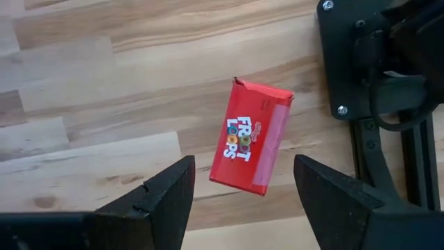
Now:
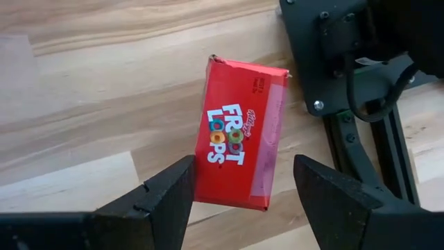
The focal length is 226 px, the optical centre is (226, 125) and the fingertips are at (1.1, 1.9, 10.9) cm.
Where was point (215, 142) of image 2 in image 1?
[230, 142]
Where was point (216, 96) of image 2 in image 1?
[234, 109]
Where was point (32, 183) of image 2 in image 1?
[107, 147]
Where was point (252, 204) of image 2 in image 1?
[253, 190]
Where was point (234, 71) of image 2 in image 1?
[248, 92]
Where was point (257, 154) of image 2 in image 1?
[259, 155]
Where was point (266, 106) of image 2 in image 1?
[270, 121]
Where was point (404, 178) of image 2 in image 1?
[427, 187]
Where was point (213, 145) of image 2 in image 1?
[228, 145]
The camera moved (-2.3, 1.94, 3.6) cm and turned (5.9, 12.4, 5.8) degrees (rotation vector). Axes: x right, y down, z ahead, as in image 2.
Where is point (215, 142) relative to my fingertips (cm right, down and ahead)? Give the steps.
Same point in image 1: (230, 142)
Lens distortion: small
With the camera's turn undone = (230, 142) rotated by (-5.9, -12.4, -5.8) degrees = (183, 168)
Parallax in x = 183 − 215 = -32 px
Pixels from centre = 183 − 226 = -43 px
Depth = (focal length × move right − pixels from centre × move ahead) ÷ parallax = (226 × (-2.3) − (-43) × 3.6) ÷ (-32) = (-519.8 − (-154.8)) ÷ (-32) = -365 ÷ (-32) = 11.4 cm
Right of the camera = (x − centre x) × depth ÷ focal length = (215 − 226) × 11.4 ÷ 226 = -0.6 cm
Down from the camera = (y − centre y) × depth ÷ focal length = (142 − 125) × 11.4 ÷ 226 = 0.9 cm
Offset = (right, down, depth) − fingertips = (-0.6, 0.9, 11.4) − (1.1, 1.9, 10.9) = (-1.7, -1.0, 0.5) cm
Is that point where the fingertips would close? maybe
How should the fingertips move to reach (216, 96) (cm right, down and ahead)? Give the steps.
Same point in image 1: (234, 109)
Lens distortion: small
With the camera's turn undone = (234, 109) rotated by (-5.9, -12.4, -5.8) degrees = (184, 134)
Parallax in y = 134 − 96 = 38 px
Pixels from centre = 134 − 125 = 9 px
Depth = (focal length × move down − pixels from centre × move ahead) ÷ parallax = (226 × 1.94 − 9 × 3.6) ÷ 38 = (438.44 − 32.4) ÷ 38 = 406.04 ÷ 38 = 10.7 cm
Right of the camera = (x − centre x) × depth ÷ focal length = (216 − 226) × 10.7 ÷ 226 = -0.5 cm
Down from the camera = (y − centre y) × depth ÷ focal length = (96 − 125) × 10.7 ÷ 226 = -1.4 cm
Offset = (right, down, depth) − fingertips = (-0.5, -1.4, 10.7) − (1.1, 1.9, 10.9) = (-1.6, -3.3, -0.2) cm
Is that point where the fingertips would close? no
